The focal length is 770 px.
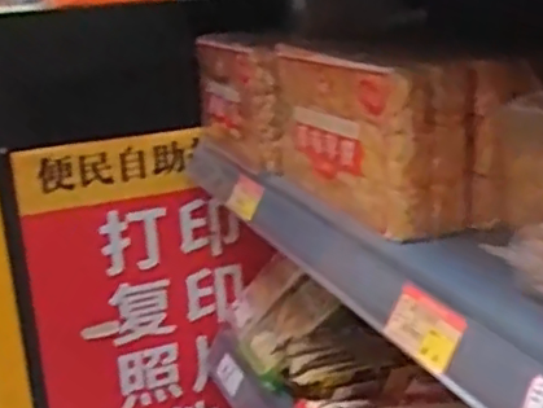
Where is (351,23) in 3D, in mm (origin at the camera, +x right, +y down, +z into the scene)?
(102, -228, 965)

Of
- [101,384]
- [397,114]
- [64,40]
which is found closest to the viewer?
[397,114]

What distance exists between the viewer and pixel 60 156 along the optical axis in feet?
3.212

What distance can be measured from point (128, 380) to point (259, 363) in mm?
253

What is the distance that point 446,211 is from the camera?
0.589 m

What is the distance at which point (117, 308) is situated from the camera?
104.4cm

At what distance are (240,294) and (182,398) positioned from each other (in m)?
0.173

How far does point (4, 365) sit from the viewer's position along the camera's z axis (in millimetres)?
1040

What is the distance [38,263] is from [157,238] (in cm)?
15.8

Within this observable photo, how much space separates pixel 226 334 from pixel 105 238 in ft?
0.684

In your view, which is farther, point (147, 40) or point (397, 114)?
point (147, 40)

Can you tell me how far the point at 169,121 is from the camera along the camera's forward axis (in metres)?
1.000

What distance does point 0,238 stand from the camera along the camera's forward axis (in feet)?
3.269

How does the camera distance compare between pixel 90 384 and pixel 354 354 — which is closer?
pixel 354 354

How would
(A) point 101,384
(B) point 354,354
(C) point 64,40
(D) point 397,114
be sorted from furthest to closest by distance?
(A) point 101,384 > (C) point 64,40 > (B) point 354,354 > (D) point 397,114

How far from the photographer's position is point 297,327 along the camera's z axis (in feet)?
3.060

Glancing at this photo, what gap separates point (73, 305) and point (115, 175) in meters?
0.182

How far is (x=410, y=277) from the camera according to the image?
1.744 feet

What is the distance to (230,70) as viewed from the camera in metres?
0.836

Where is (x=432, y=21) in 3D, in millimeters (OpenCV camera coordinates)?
(218, -248, 1036)

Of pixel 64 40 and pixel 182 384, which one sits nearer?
pixel 64 40

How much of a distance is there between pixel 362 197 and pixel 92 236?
0.497 m

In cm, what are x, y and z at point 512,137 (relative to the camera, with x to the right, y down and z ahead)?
(18.0, -4.9, 57.4)
